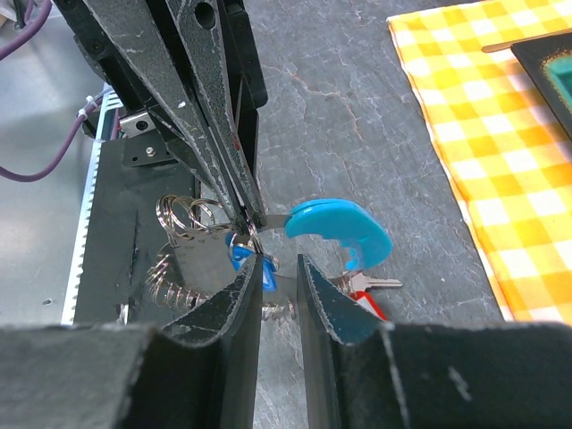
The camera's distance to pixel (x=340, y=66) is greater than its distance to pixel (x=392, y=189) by 92 mm.
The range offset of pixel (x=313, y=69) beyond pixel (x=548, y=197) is 128 mm.
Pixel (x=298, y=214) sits 159 mm from the camera.
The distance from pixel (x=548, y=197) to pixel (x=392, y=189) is 138 mm.
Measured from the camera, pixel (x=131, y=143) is 410 mm away.
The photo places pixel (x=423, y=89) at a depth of 397 mm.
